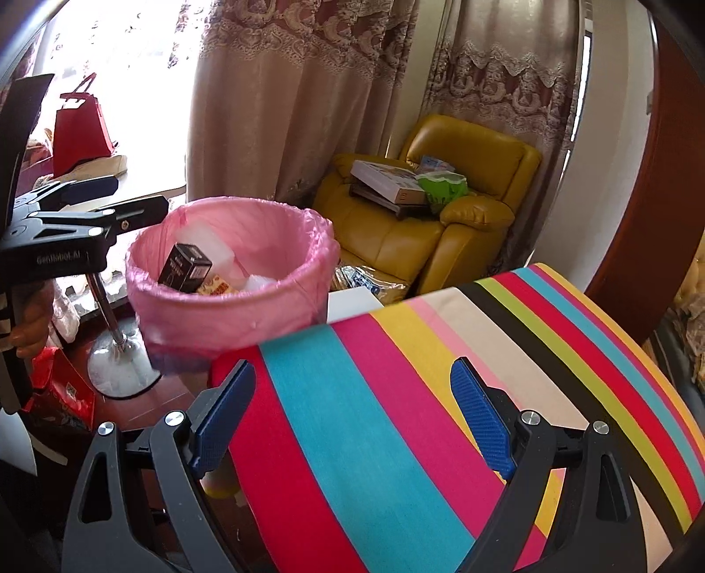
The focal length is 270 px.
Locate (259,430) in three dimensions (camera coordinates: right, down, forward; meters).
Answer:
(-0.062, 0.089, 0.150)

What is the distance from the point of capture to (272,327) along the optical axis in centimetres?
22.3

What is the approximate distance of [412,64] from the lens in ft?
4.188

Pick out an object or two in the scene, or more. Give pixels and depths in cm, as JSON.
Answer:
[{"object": "striped desk", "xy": [441, 375], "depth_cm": 21.2}]

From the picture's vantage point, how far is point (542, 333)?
0.277 metres

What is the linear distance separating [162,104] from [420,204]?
1.204m

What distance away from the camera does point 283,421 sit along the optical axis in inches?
6.29

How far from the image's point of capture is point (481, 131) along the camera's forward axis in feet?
4.270

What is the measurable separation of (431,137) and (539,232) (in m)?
0.894

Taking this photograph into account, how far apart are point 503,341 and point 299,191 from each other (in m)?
1.404

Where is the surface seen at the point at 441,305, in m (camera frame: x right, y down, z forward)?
(0.095, 0.014, 0.292)

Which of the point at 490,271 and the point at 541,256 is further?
the point at 490,271

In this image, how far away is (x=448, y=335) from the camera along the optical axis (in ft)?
0.828

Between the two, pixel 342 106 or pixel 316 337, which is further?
pixel 342 106

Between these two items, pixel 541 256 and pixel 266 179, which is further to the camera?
pixel 541 256

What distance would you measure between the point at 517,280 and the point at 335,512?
0.401 meters

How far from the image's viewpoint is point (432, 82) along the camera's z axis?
1463 millimetres

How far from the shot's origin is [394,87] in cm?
128.0
